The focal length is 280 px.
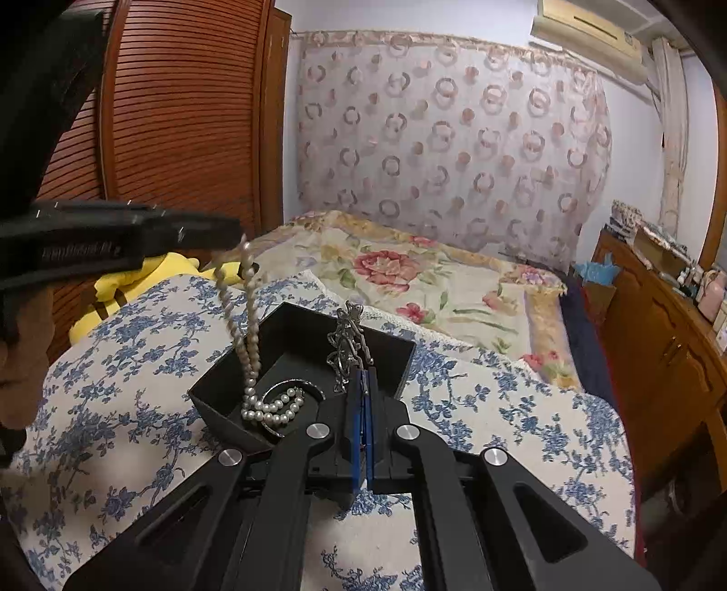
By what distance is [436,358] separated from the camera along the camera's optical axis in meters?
0.288

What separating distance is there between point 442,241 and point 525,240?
2.055 ft

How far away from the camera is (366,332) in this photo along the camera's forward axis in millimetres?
237

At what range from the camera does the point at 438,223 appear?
6.262 feet

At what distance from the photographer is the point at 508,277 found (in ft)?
3.491

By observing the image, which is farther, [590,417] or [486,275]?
[486,275]

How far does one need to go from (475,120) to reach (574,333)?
1.467m

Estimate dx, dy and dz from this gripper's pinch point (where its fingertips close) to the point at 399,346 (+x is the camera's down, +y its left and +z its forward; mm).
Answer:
(-4, -30, 99)

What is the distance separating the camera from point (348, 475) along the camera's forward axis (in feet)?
0.220

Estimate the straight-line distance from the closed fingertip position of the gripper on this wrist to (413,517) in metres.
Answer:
0.119

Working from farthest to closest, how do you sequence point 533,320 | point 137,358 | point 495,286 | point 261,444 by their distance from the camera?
point 495,286 > point 533,320 > point 137,358 > point 261,444

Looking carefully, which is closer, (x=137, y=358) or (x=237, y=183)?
(x=137, y=358)

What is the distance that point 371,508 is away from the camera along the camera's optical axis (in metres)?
0.159

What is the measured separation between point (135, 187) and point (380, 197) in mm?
1657

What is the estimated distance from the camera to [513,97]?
1.235 metres

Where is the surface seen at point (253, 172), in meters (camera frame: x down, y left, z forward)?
(-0.612, 0.493, 1.100)

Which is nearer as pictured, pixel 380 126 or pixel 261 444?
pixel 261 444

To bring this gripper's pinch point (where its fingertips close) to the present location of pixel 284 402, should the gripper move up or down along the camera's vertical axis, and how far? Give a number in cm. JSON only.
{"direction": "down", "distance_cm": 4.6}

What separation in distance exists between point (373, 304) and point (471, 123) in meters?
1.506

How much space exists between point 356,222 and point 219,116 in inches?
32.41

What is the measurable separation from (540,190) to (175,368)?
2.051 metres

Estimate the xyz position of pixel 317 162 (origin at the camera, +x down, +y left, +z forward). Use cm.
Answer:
(-111.7, 34.5, 195.5)

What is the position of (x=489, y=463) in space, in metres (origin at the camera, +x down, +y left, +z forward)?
(0.043, -0.035, 0.062)

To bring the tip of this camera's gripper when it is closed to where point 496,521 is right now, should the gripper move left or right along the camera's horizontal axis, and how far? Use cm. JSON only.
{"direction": "right", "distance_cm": 3.1}

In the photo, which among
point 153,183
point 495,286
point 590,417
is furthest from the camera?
point 495,286

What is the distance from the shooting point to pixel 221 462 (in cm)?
6.3

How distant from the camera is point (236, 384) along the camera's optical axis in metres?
0.210
